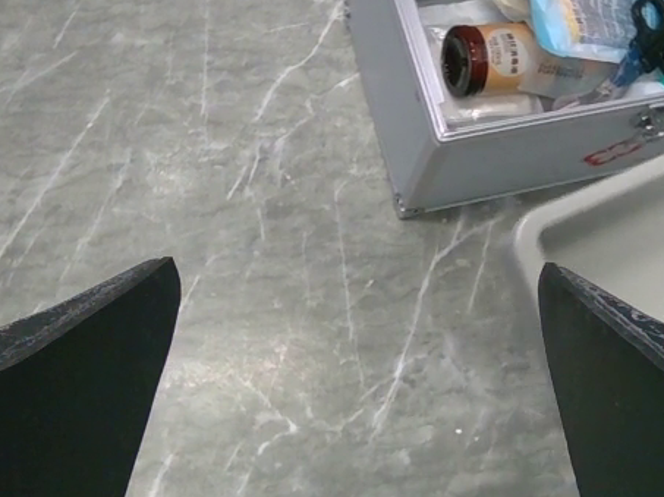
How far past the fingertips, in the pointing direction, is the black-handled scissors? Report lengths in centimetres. Still 27.6 centimeters.
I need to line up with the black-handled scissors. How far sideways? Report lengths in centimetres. Maybe 18.9 centimeters to the right.
